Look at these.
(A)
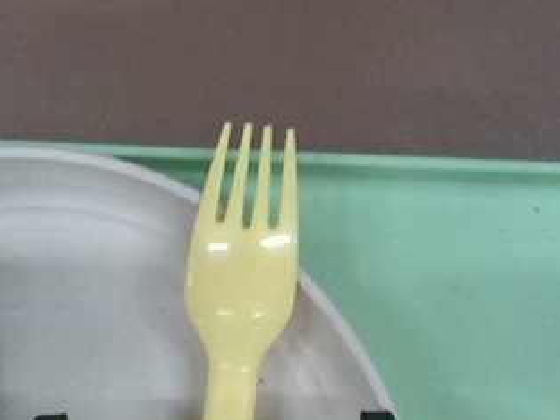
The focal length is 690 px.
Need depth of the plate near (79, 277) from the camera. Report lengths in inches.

7.5

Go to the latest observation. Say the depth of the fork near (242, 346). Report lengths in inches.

6.7

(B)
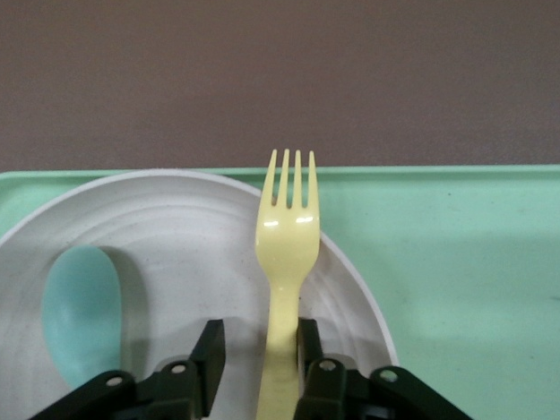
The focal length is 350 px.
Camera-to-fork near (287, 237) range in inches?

5.6

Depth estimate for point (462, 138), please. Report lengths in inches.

6.8

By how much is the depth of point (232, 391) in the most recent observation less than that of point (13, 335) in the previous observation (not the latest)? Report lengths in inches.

1.0

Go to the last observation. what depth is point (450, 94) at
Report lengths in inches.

6.9

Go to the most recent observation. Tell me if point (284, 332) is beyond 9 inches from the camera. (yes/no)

no

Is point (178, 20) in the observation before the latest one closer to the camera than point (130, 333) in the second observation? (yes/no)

no

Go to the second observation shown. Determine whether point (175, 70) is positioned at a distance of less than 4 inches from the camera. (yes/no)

no

